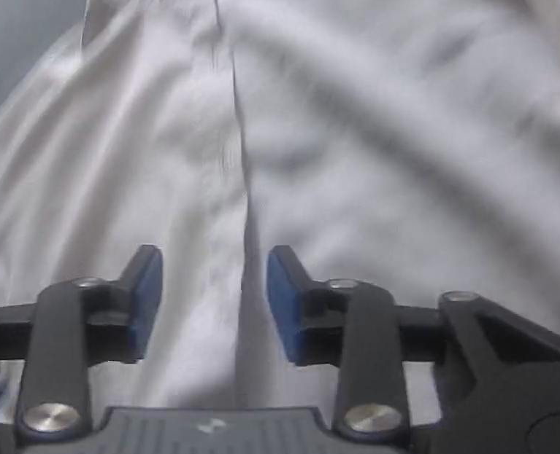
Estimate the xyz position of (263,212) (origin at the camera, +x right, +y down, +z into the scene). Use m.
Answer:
(-0.006, -0.005, 0.197)

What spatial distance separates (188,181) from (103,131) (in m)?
0.070

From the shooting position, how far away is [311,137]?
0.198 meters

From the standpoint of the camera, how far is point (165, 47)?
10.50 inches

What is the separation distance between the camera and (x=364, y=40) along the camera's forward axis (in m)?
0.204

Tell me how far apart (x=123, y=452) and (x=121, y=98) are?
0.776ft

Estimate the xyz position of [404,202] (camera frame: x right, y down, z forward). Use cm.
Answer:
(3.9, -0.7, 16.8)

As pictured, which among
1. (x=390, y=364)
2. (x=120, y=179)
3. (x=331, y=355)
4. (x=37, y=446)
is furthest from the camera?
(x=120, y=179)

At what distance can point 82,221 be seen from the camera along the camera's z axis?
240 millimetres

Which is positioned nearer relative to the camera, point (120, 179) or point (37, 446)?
point (37, 446)

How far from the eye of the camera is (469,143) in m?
0.163

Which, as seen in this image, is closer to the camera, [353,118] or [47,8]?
[353,118]

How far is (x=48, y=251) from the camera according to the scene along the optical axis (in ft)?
0.788

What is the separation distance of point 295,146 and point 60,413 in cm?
15.2

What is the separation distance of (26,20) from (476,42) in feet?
1.207

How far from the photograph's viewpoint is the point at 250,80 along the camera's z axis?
0.226m

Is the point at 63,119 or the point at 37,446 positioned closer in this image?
the point at 37,446

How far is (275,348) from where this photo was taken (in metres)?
0.172

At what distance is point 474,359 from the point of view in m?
0.078

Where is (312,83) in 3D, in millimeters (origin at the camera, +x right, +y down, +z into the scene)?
(13, -56, 208)

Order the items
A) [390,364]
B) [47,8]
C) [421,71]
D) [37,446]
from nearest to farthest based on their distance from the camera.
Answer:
[37,446], [390,364], [421,71], [47,8]

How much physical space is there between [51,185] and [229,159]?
0.107 m

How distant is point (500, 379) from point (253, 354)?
0.367 feet
